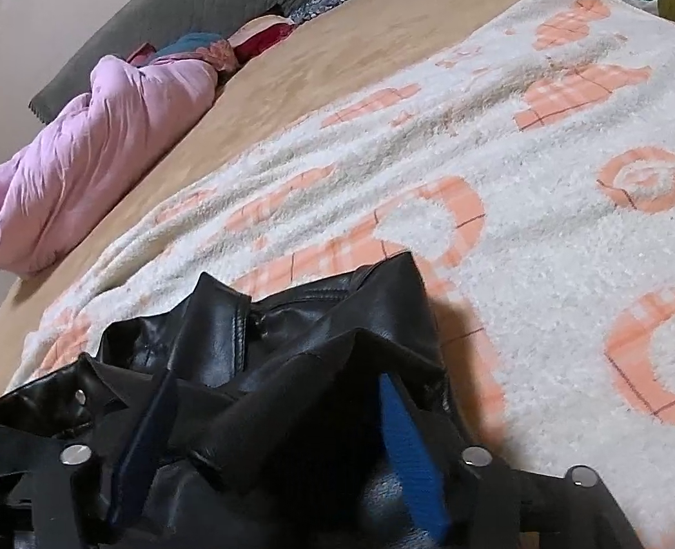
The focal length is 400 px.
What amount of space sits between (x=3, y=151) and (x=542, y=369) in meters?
2.875

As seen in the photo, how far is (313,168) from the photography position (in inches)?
15.04

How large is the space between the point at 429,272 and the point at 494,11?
50.4 cm

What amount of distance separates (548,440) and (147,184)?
2.832 feet

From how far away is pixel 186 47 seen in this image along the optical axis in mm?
1096

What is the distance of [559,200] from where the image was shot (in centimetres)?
20.6

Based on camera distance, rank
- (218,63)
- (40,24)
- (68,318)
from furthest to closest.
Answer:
1. (40,24)
2. (218,63)
3. (68,318)

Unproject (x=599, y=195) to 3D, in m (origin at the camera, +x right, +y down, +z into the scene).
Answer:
(0.155, -0.045, 0.190)

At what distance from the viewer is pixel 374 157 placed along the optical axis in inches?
13.23

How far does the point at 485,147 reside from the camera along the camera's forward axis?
27.2 centimetres

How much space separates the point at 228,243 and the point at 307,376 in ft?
0.929

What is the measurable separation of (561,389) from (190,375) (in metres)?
0.207

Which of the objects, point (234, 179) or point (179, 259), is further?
point (234, 179)

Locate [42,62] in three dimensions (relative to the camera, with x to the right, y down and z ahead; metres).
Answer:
(-1.579, -1.210, 1.503)

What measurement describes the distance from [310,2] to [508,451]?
171.7 cm

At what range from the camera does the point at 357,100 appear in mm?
463

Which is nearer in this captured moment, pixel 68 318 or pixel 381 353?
pixel 381 353

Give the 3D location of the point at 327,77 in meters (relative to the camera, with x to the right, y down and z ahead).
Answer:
(-0.008, -0.334, 0.615)

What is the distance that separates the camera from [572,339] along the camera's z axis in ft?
0.509

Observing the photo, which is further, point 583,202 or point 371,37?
point 371,37

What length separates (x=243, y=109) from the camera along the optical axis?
2.503ft

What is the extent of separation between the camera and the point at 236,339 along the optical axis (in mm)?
240

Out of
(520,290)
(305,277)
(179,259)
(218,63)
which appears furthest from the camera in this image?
(218,63)
